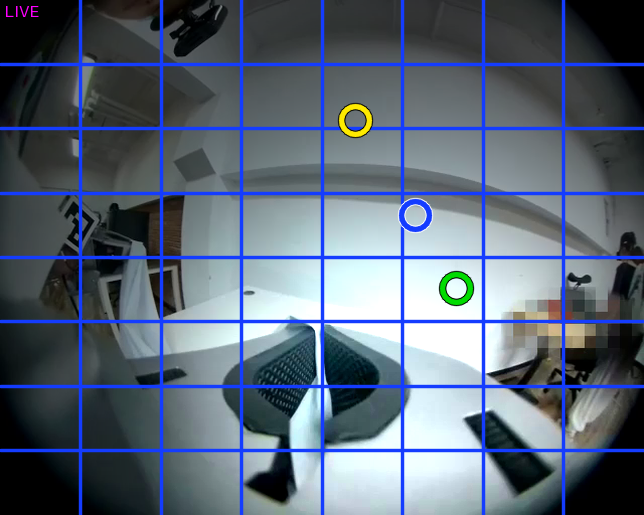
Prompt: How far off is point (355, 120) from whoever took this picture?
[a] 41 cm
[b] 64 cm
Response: [b]

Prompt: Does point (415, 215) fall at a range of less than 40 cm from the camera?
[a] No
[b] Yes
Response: [a]

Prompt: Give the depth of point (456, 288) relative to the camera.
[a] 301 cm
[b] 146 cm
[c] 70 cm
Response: [c]

